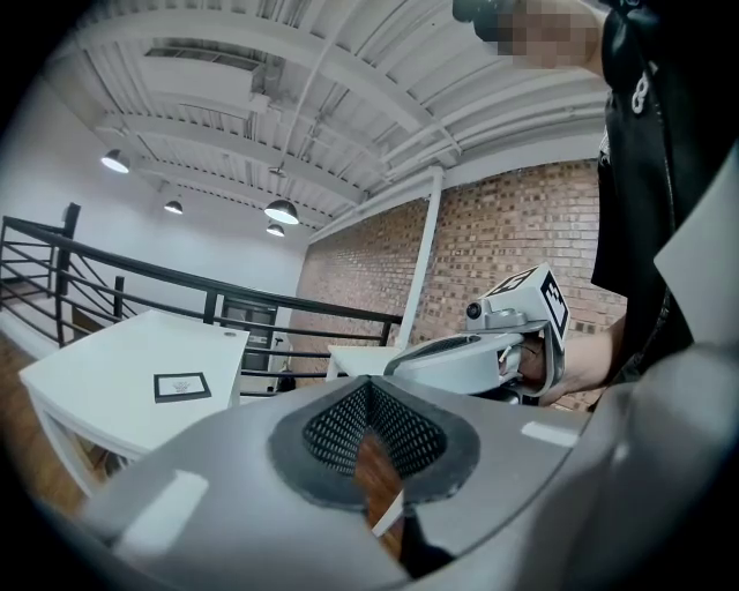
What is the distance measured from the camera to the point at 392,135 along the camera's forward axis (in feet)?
5.226

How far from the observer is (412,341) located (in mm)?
1573

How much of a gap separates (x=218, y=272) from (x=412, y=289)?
5.585 metres

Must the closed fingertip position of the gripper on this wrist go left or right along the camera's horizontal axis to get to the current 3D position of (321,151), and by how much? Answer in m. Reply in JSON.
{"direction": "left", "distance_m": 0.716}

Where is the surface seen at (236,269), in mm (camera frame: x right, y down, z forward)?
(-4038, -657, 4537)

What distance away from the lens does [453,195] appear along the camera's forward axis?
1484 millimetres

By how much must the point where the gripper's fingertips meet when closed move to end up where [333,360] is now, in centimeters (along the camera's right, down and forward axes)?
(-22.8, 37.1, 90.0)

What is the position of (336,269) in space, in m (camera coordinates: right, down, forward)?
(-0.650, -0.431, 3.414)

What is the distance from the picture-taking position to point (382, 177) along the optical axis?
1936 mm

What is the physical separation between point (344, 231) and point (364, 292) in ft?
5.775

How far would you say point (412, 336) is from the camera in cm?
158.3

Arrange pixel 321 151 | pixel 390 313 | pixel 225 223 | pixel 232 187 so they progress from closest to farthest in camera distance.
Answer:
pixel 390 313 → pixel 321 151 → pixel 232 187 → pixel 225 223

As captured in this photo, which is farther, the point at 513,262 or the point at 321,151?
the point at 321,151

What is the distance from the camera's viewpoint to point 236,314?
4.995 m

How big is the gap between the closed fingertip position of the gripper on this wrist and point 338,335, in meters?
1.317

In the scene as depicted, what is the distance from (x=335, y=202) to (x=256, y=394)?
3896mm

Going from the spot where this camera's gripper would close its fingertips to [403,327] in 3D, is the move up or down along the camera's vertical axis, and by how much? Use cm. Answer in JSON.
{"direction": "down", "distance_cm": 26.2}

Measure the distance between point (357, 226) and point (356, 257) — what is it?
67.4 centimetres

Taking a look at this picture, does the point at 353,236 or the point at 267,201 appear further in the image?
the point at 267,201

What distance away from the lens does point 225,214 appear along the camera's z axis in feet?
13.546

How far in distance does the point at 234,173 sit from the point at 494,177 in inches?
181.49

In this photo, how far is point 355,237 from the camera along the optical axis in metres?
3.050

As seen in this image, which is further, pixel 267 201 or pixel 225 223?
pixel 225 223

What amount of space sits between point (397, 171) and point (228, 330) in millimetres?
2180

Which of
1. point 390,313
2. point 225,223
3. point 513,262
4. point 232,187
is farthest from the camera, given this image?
point 225,223

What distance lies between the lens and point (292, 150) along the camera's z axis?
2.138 m

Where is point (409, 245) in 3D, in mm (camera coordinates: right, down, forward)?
(443, -510, 1874)
